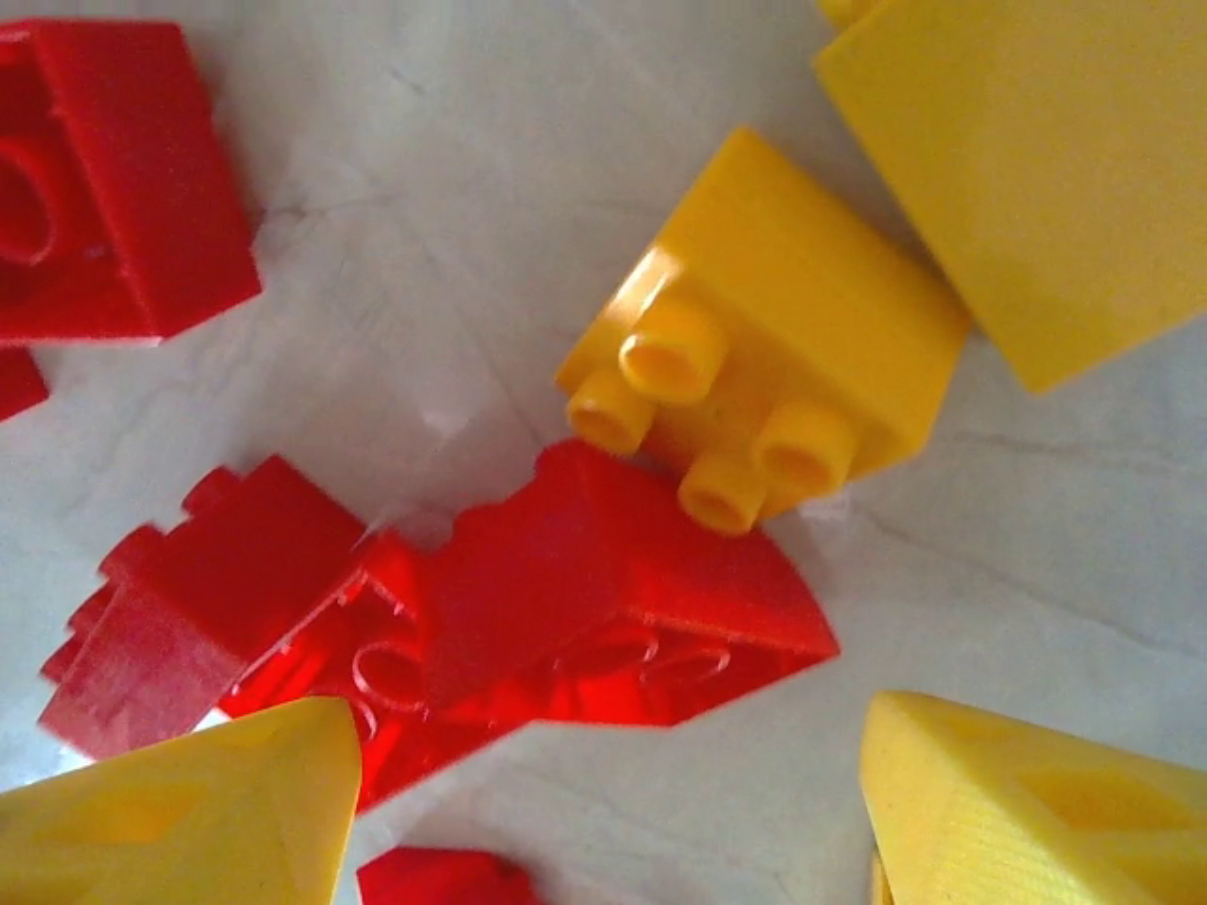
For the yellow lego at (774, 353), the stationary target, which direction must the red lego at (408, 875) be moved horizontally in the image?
right
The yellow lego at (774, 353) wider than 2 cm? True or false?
True.
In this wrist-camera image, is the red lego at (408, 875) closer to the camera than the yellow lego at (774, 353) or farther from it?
farther
